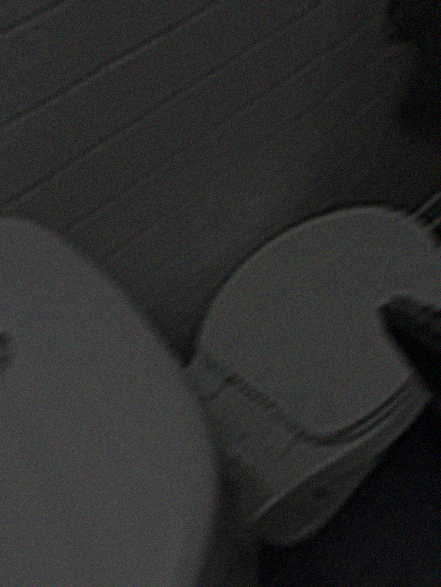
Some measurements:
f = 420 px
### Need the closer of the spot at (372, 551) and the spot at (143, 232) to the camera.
the spot at (143, 232)

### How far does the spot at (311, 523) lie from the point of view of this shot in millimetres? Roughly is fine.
921 mm

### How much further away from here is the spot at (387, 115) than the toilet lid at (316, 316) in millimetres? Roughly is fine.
201 mm

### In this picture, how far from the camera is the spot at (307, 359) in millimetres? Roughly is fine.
653 mm

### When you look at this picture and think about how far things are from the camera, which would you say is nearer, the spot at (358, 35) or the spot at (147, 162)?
the spot at (147, 162)

